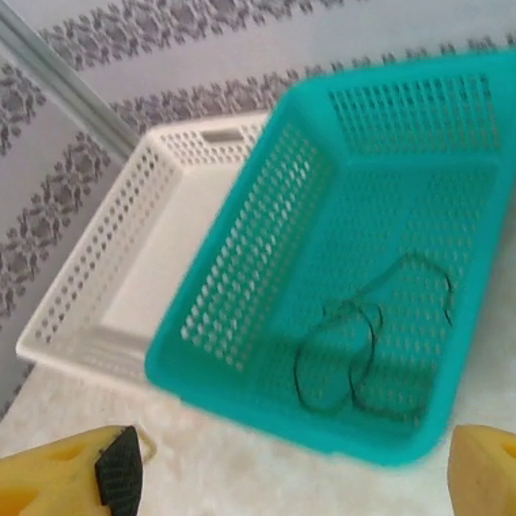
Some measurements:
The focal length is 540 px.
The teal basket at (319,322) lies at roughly 51.1 centimeters from the camera.
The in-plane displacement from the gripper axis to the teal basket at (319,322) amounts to 2.8 centimeters to the right and 21.2 centimeters down.
